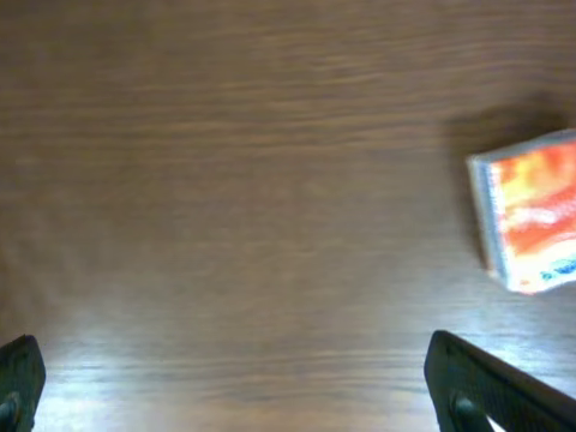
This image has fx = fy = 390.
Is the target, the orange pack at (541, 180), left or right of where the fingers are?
Right.
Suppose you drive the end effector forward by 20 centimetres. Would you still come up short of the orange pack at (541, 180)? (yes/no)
No.
